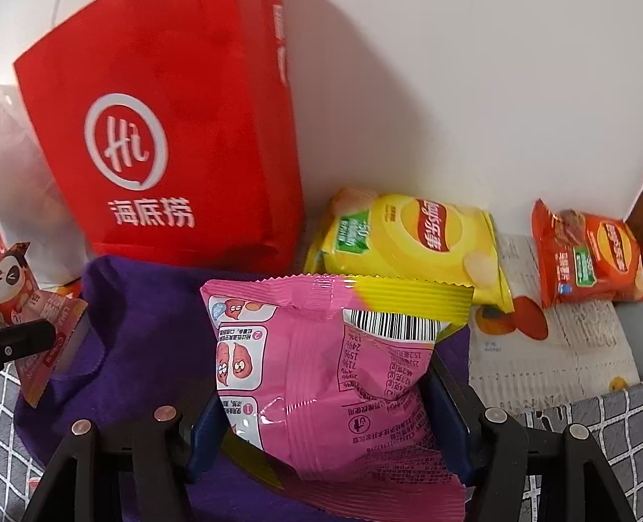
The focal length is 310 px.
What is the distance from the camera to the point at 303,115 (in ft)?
0.894

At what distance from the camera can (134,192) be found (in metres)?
0.217

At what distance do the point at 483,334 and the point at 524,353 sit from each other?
4.3cm

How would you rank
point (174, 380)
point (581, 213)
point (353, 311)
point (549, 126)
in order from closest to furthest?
point (353, 311) → point (174, 380) → point (549, 126) → point (581, 213)

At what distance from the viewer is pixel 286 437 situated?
6.9 centimetres

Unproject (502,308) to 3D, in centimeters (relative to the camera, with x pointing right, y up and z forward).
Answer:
(16.1, -4.1, 23.7)

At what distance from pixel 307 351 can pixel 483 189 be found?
11.96 inches

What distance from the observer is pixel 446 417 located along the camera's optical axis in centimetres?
7.5

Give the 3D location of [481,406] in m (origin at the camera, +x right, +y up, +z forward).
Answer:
(0.046, -0.042, 0.073)

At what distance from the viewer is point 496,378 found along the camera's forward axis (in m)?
0.202

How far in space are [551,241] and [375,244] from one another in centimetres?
19.8

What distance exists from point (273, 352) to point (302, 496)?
5.1cm

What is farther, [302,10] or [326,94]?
[326,94]

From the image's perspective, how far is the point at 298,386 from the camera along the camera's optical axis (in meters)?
0.072

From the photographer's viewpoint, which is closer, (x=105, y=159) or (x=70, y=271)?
(x=105, y=159)

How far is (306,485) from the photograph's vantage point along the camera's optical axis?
77 mm

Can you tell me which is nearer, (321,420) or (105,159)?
(321,420)

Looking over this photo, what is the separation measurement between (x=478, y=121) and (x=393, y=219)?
134 millimetres

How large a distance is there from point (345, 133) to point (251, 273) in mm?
160

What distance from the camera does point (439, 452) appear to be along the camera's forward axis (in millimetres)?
78

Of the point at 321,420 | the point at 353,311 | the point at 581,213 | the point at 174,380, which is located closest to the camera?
the point at 321,420

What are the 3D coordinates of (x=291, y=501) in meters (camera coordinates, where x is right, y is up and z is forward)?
(-0.020, -0.148, 0.147)

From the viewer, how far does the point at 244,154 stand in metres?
0.183
